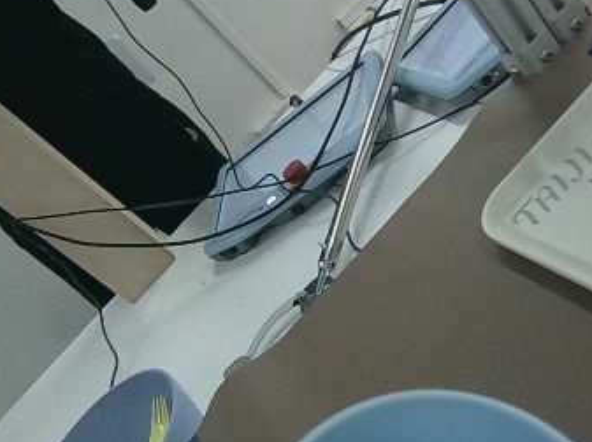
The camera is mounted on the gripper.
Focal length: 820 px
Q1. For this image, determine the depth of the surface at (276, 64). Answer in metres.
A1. 2.459 metres

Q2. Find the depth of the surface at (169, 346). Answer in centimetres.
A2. 98.7 centimetres

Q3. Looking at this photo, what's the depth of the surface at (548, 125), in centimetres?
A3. 53.9 centimetres

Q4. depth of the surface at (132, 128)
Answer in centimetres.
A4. 149.1 centimetres

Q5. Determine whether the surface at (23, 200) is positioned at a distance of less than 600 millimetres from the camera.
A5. no

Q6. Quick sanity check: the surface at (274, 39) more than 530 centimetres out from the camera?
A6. no

